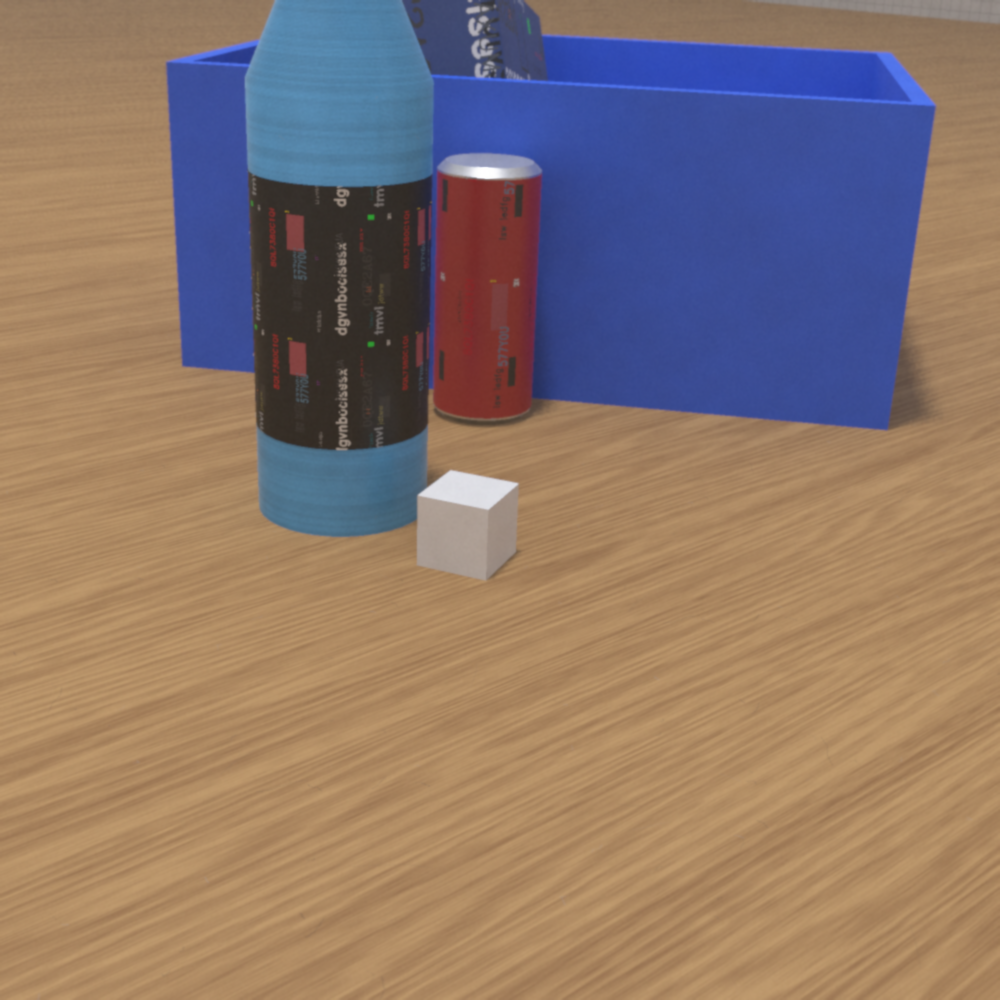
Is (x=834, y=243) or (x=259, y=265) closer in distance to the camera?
(x=259, y=265)

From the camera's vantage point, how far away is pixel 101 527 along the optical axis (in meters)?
0.612

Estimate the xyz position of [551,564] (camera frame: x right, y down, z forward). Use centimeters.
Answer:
(2.2, 2.7, 59.4)

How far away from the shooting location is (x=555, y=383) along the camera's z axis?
0.788 meters

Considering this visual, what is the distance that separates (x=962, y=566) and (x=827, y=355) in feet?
0.604

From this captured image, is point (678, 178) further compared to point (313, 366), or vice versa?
point (678, 178)

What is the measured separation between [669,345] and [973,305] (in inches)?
14.19

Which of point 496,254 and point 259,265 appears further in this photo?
point 496,254

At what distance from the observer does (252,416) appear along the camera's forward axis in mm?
750

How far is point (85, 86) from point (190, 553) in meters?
1.588

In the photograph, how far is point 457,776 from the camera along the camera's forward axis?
1.466 ft

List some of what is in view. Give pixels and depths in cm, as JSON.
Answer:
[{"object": "can", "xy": [485, 286], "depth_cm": 71.7}]

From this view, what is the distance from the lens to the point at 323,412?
59.0 centimetres

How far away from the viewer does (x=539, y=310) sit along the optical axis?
774mm

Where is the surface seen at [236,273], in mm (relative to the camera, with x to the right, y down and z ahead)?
(-148, -127, 797)

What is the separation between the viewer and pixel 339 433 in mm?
593

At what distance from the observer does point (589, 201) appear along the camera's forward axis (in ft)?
2.452

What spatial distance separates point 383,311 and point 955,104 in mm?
1822
